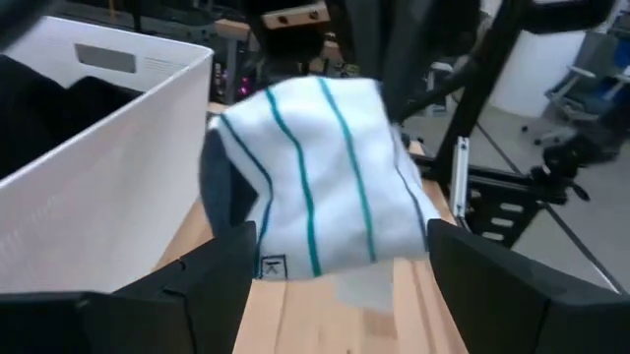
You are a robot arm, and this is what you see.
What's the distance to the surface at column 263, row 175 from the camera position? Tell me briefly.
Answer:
In camera coordinates, the surface at column 263, row 175 has a depth of 123 mm.
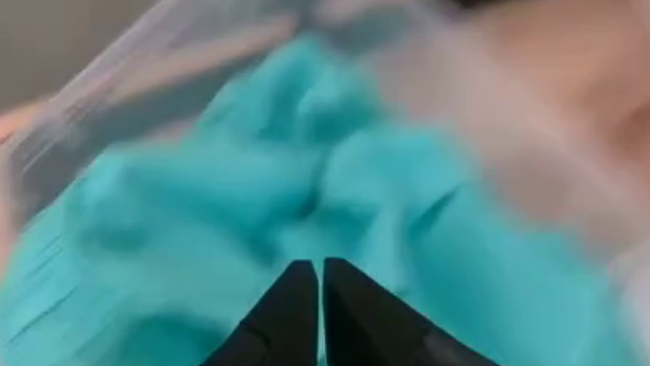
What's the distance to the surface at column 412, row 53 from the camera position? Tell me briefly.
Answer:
In camera coordinates, the surface at column 412, row 53 has a depth of 353 mm.
